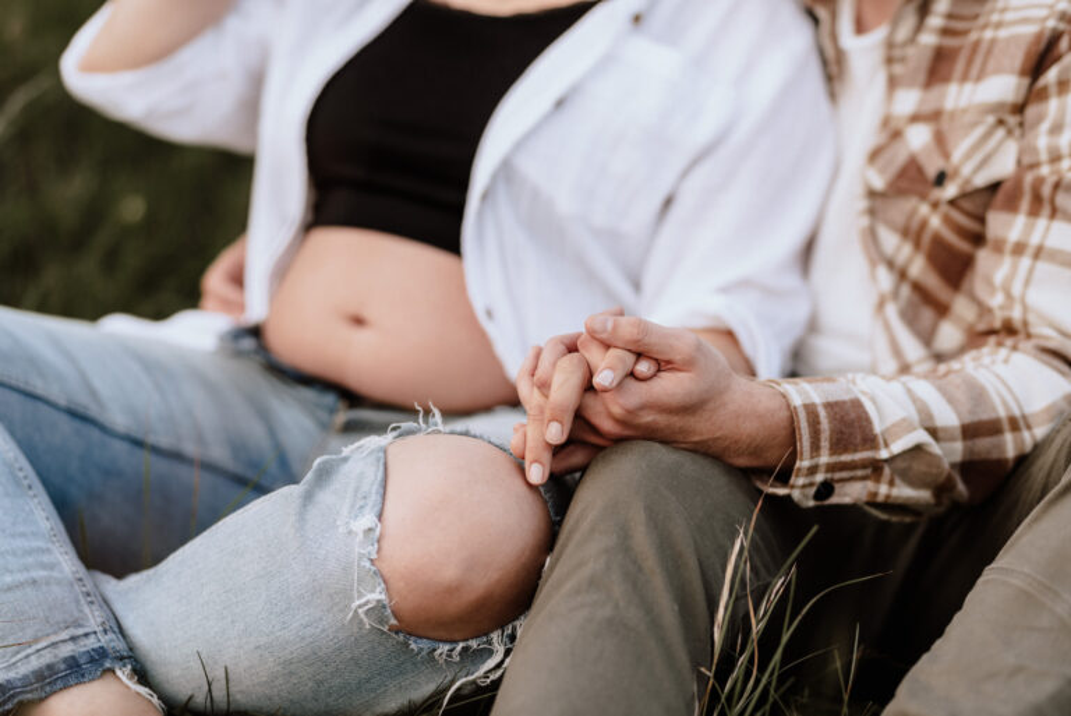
A grasp on the flannel shirt cuff located at (830, 444) requires a jaw opening of about 0.11 m.
The flannel shirt cuff located at (830, 444) sits 1.28 m from the camera.
